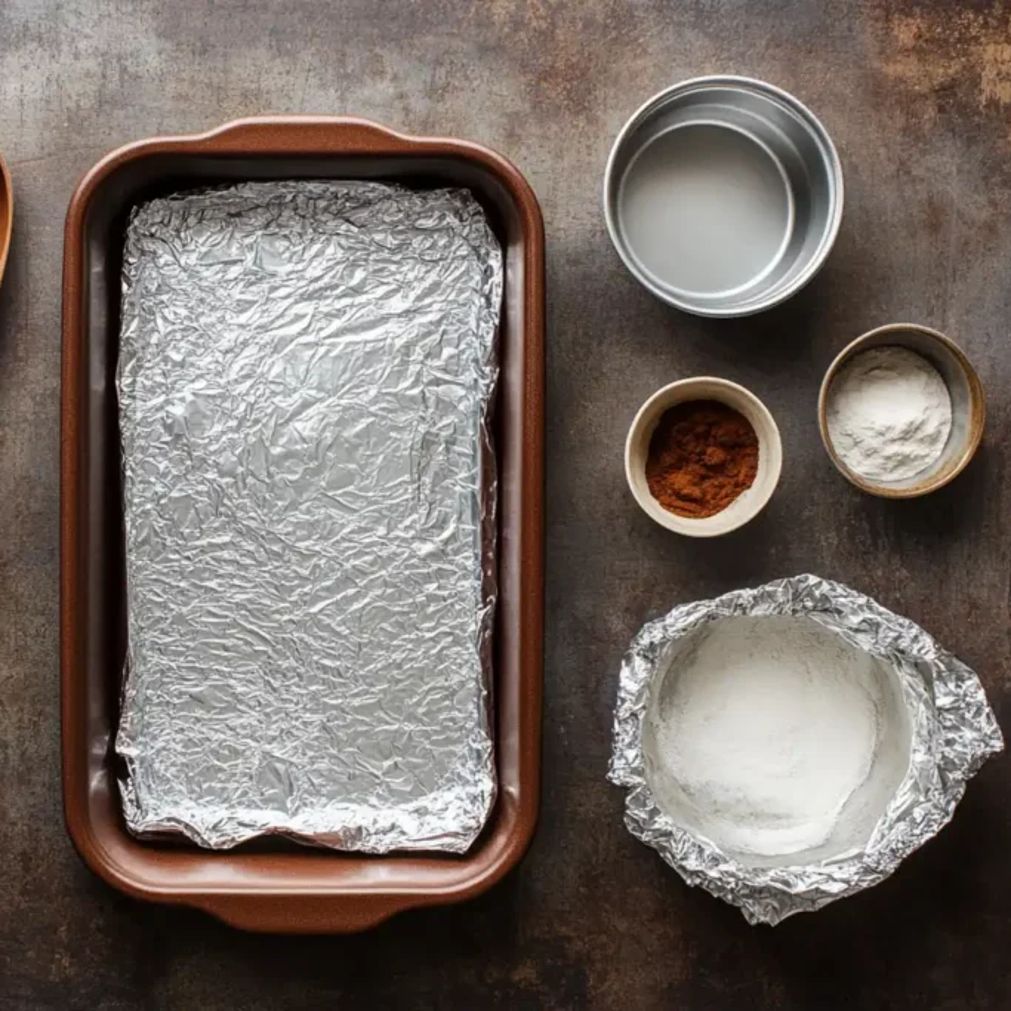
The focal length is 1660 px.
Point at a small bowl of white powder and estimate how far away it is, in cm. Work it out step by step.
Position in the image: (902, 412)
Endpoints: (890, 498), (912, 323)
Apparent size = √((912 − 890)² + (498 − 323)²) = 176 px
Real size ≈ 7.6 cm
Distance = focal length × real size / apparent size = 1660 × 7.6 / 176 = 71.7 cm
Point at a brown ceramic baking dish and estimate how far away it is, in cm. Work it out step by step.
Position in the image: (96, 535)
Endpoints: (290, 123), (290, 930)
Apparent size = 930 − 123 = 807 px
Real size ≈ 33.3 cm
Distance = focal length × real size / apparent size = 1660 × 33.3 / 807 = 68.5 cm
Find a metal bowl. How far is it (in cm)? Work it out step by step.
Position in the image: (723, 196)
Endpoints: (717, 314), (731, 77)
Apparent size = √((731 − 717)² + (314 − 77)²) = 237 px
Real size ≈ 10.5 cm
Distance = focal length × real size / apparent size = 1660 × 10.5 / 237 = 73.5 cm
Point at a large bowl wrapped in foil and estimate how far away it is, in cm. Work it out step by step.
Position in the image: (826, 731)
Endpoints: (610, 761), (996, 724)
Apparent size = √((996 − 610)² + (761 − 724)²) = 388 px
Real size ≈ 16.5 cm
Distance = focal length × real size / apparent size = 1660 × 16.5 / 388 = 70.6 cm
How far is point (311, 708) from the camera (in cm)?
70.7
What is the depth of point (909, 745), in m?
0.70
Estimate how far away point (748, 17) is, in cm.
74.4
